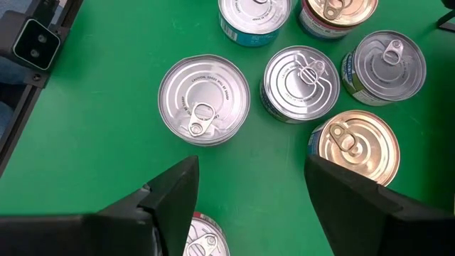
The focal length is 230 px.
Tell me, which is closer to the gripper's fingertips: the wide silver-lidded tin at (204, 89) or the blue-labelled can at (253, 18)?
wide silver-lidded tin
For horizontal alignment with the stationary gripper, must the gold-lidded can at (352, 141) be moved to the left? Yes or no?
yes
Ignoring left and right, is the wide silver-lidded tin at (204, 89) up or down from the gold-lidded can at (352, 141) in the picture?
up
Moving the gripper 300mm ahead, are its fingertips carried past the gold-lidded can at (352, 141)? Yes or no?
yes
